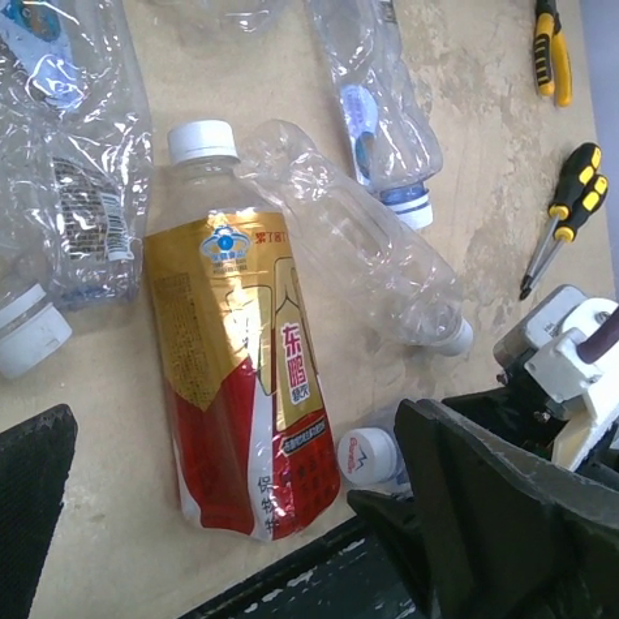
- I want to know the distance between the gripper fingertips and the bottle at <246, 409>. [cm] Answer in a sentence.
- The bottle at <246, 409> is 8.5 cm away.
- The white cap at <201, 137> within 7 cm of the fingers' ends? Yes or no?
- no
